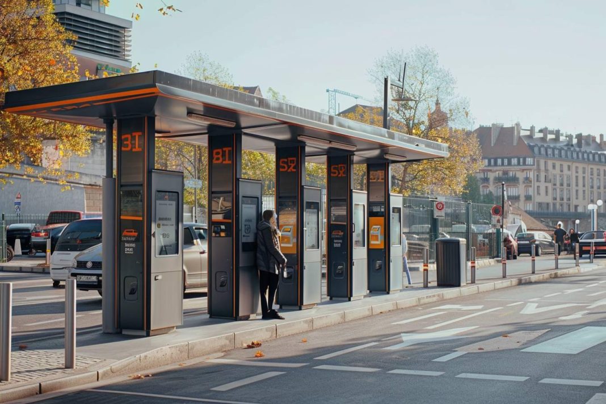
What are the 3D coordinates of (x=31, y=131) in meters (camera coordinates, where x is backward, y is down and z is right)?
(-24.28, -2.22, -8.53)

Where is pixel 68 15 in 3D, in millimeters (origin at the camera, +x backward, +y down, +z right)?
(-68500, -16518, -20792)

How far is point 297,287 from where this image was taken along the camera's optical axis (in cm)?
1420

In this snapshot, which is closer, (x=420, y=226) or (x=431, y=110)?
(x=420, y=226)

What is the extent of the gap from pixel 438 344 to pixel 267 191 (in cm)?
3633

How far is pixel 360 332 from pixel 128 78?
5431 millimetres

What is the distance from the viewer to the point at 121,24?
74.3 meters

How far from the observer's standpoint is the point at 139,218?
35.4 feet

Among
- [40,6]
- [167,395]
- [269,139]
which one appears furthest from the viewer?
[40,6]

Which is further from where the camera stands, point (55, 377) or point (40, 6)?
point (40, 6)

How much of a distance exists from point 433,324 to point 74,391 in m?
6.85

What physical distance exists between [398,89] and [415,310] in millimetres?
18707

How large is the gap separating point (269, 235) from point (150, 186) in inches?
102

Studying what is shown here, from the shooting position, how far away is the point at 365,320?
13.9 metres

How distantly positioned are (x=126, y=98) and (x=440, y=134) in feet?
120

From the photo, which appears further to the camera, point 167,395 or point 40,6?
point 40,6

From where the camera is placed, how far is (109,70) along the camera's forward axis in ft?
208

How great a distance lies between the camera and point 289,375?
8.56m

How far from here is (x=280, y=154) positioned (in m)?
14.5

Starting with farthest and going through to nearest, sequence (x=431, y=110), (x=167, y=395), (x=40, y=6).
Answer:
(x=431, y=110) → (x=40, y=6) → (x=167, y=395)

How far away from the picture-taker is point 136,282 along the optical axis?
10859 millimetres

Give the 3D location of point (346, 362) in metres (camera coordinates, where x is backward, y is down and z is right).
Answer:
(-9.36, 1.94, 0.53)

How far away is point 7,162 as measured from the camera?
25.5 metres
